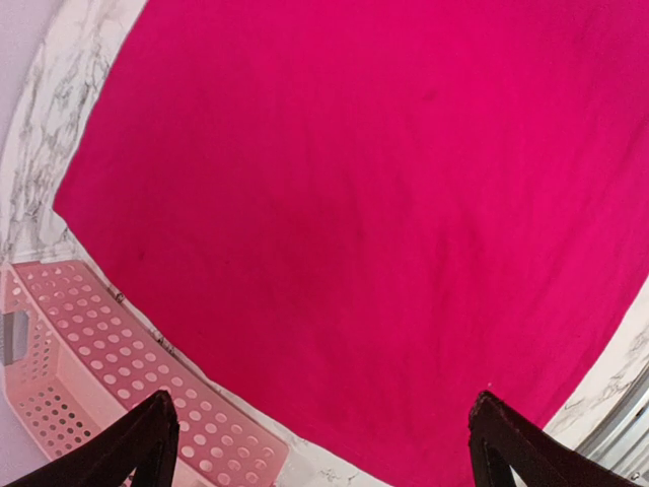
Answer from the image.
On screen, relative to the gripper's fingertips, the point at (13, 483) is lower.
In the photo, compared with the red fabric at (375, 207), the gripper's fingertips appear lower.
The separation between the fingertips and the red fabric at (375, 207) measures 0.141 m.
